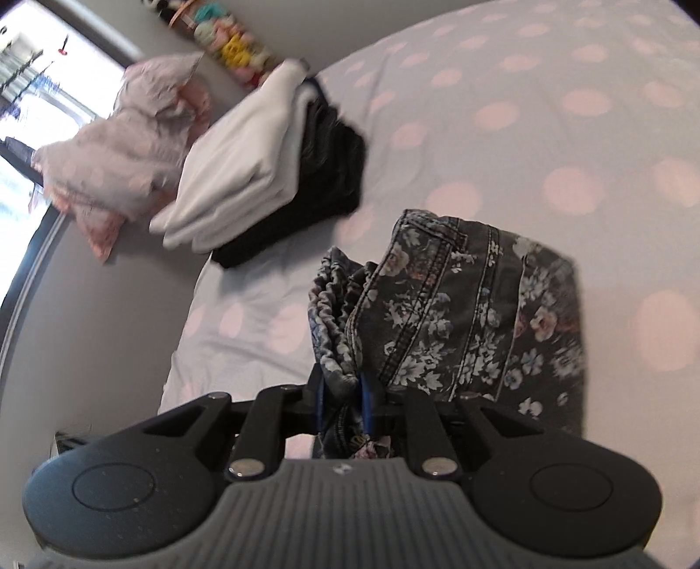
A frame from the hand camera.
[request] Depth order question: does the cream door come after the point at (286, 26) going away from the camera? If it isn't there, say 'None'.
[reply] None
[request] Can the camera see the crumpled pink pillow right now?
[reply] Yep
